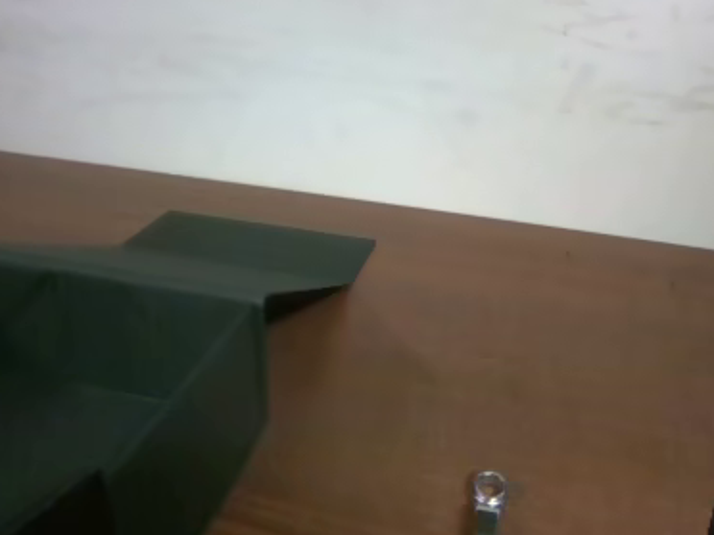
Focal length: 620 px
Operator: What's the distance from my viewpoint to the point at [66, 140]?
(A) 54.4 inches
(B) 28.2 inches
(C) 14.6 inches
(D) 7.6 inches
Robot: B
Operator: What's the distance from my viewpoint to the point at [212, 336]?
(A) 13.2 inches
(B) 25.5 inches
Robot: A
Operator: What's the distance from my viewpoint to the point at [549, 66]?
(A) 129.0 inches
(B) 70.7 inches
(C) 21.2 inches
(D) 38.7 inches
Robot: C
Operator: What's the distance from my viewpoint to the point at [56, 267]?
(A) 8.6 inches
(B) 13.7 inches
Robot: B
